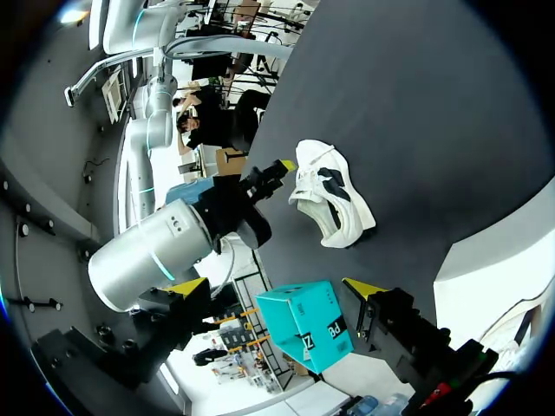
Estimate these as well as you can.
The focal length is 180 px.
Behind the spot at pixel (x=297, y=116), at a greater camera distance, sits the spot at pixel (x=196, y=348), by 185.6 centimetres.
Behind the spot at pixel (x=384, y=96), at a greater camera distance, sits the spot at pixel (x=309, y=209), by 14.4 centimetres.
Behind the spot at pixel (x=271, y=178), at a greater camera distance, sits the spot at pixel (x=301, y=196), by 7.1 centimetres.
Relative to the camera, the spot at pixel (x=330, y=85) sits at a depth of 36.2 centimetres.
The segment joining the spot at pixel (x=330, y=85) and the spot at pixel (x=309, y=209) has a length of 31.9 centimetres.
